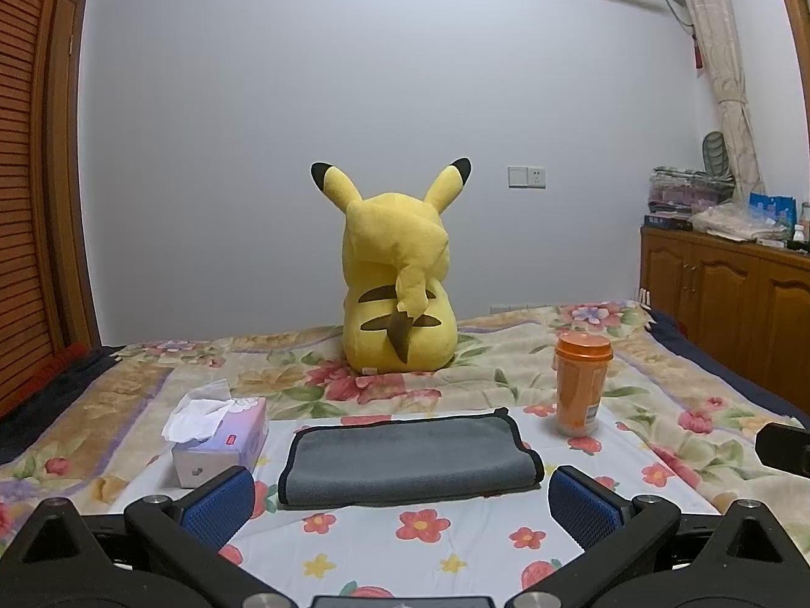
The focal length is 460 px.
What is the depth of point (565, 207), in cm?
186.7
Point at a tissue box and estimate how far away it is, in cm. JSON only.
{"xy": [220, 440], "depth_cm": 51.2}
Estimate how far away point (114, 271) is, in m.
1.740
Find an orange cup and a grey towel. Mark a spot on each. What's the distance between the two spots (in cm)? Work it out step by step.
Orange cup: pixel (581, 385), depth ≈ 58.8 cm
Grey towel: pixel (409, 458), depth ≈ 56.0 cm
Offset in the image plane ≈ 24.8 cm
Depth offset = 58.8 − 56.0 = 2.8 cm
Total distance = √(offset in the image plane² + depth offset²) = √(24.8² + 2.8²) = 25.0 cm
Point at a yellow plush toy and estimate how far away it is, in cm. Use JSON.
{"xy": [397, 290], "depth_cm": 85.1}
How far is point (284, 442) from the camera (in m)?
0.628
